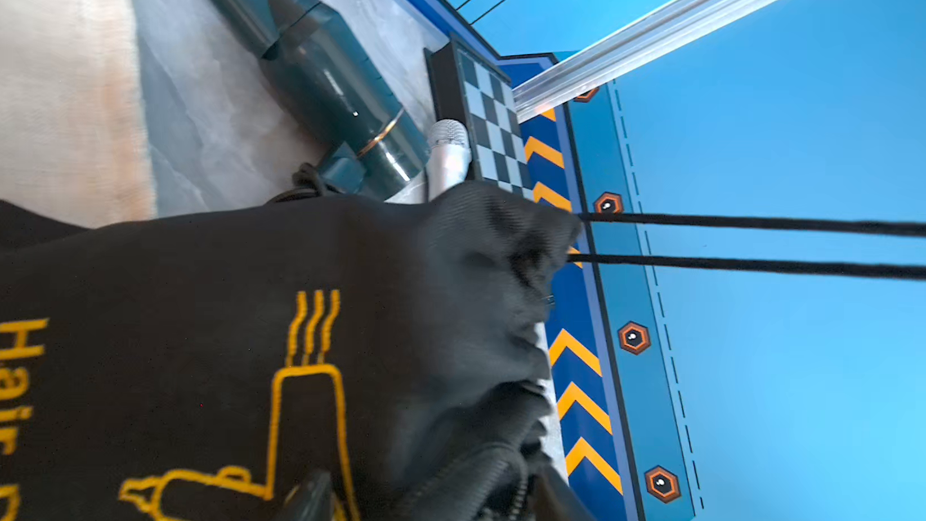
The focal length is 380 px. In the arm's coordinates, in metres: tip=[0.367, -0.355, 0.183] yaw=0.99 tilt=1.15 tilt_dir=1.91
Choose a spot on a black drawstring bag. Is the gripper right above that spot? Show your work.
Black drawstring bag: at (144, 369)
Where the gripper would land: (436, 487)
Offset right in the picture ≈ -0.048 m
Offset up in the picture ≈ 0.027 m
Picture right, in the arm's axes = (cos(yaw), sin(yaw)) = (cos(0.99), sin(0.99)) = (0.549, 0.836)
Picture up, in the arm's axes = (-sin(yaw), cos(yaw)) = (-0.836, 0.549)
Move = offset right × picture right + offset up × picture up = -0.048 × (0.549, 0.836) + 0.027 × (-0.836, 0.549) = (-0.049, -0.025) m
New position = tip + move = (0.367, -0.355) + (-0.049, -0.025) = (0.318, -0.380) m
Distance to move = √((-0.049)² + (-0.025)²) = 0.055 m
Lined up (within 0.02 m)? 0.055 ≥ 0.02, so no
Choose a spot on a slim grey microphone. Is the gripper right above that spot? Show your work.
Slim grey microphone: at (448, 139)
Where the gripper would land: (436, 487)
Offset right in the picture ≈ 0.175 m
Offset up in the picture ≈ 0.260 m
Picture right, in the arm's axes = (cos(yaw), sin(yaw)) = (cos(0.99), sin(0.99)) = (0.549, 0.836)
Picture up, in the arm's axes = (-sin(yaw), cos(yaw)) = (-0.836, 0.549)
Move = offset right × picture right + offset up × picture up = 0.175 × (0.549, 0.836) + 0.260 × (-0.836, 0.549) = (-0.121, 0.289) m
New position = tip + move = (0.367, -0.355) + (-0.121, 0.289) = (0.246, -0.066) m
Distance to move = √((-0.121)² + 0.289²) = 0.313 m
Lined up (within 0.02 m)? 0.313 ≥ 0.02, so no
